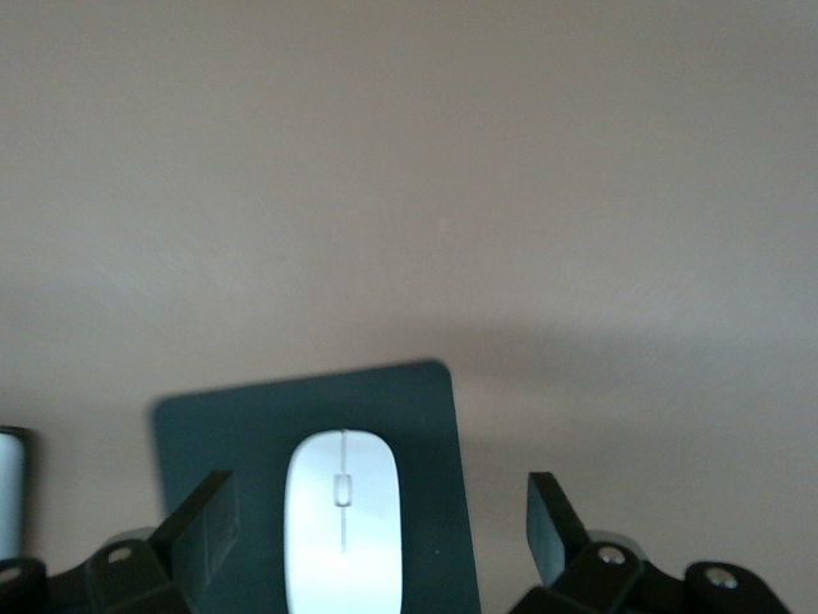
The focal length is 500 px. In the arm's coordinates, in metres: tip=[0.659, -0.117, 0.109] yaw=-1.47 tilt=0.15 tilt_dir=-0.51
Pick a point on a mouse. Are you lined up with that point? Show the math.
Mouse: at (343, 519)
Going straight down, the gripper lands at: (378, 437)
Gap right in the image ≈ -0.019 m
Gap up in the image ≈ -0.040 m
Image right, in the arm's axes = (cos(yaw), sin(yaw)) = (cos(-1.47), sin(-1.47)) = (0.101, -0.995)
Image up, in the arm's axes = (-sin(yaw), cos(yaw)) = (0.995, 0.101)
Move = gap right × image right + gap up × image up = -0.019 × (0.101, -0.995) + (-0.040) × (0.995, 0.101) = (-0.042, 0.015) m
Target = tip + move = (0.659, -0.117) + (-0.042, 0.015) = (0.617, -0.102) m
Distance to move = √((-0.042)² + 0.015²) = 0.045 m
Lined up (within 0.02 m)? 0.045 ≥ 0.02, so no
